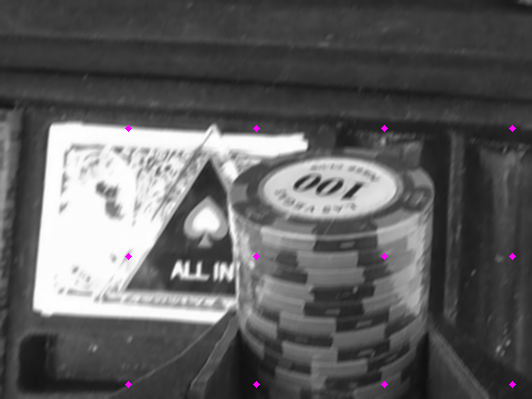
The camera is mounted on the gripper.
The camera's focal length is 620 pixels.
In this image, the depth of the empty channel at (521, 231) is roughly 22.2 cm.
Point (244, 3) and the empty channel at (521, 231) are 12.9 cm apart.
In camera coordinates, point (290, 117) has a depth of 20.6 cm.
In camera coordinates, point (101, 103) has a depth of 20.9 cm.
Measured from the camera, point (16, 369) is 22.6 cm away.
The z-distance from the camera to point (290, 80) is 19.5 cm.
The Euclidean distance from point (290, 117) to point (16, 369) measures 12.8 cm.
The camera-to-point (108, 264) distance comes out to 22.1 cm.
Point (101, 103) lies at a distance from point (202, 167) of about 3.9 cm.
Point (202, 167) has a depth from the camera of 21.2 cm.
